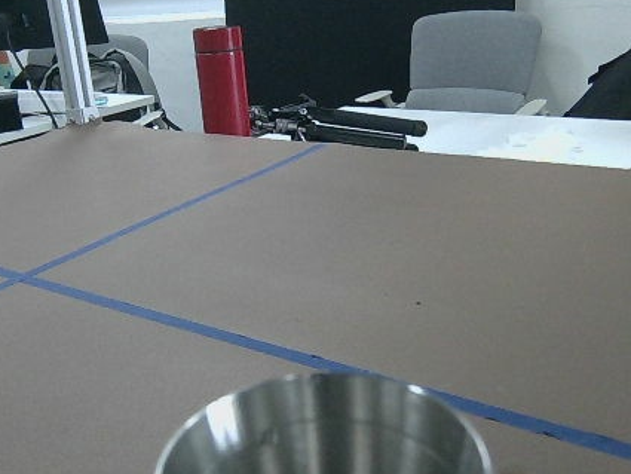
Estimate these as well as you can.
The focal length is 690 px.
Query: Guess how far point (410, 277) is from the lens. Answer in centimetres. A rough figure will do. Digits only.
Result: 43
Query: Which lies at the greater depth: point (147, 177) or point (425, 376)?
Result: point (147, 177)
Query: Depth check: which is nearer the camera, point (558, 324) or point (129, 219)?
Result: point (558, 324)
Query: Identify the one closer to the camera: point (364, 456) or point (560, 199).
Result: point (364, 456)
Query: Not the pixel distance, the real one: how far is point (410, 277) from point (129, 219)? Answer in centimetres. A rough figure will do. Digits only.
Result: 26
